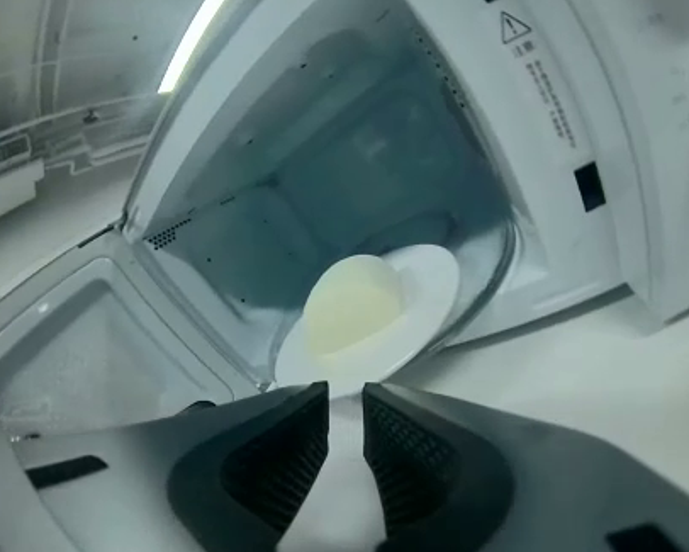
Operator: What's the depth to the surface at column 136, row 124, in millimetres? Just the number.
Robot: 2414
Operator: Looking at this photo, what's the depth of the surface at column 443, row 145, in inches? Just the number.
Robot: 11.8
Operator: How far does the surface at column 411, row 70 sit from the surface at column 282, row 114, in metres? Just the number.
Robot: 0.165
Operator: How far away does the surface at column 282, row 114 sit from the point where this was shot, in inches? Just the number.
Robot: 9.6
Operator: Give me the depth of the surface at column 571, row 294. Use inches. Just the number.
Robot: 4.6
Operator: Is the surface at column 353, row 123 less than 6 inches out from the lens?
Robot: Nope.
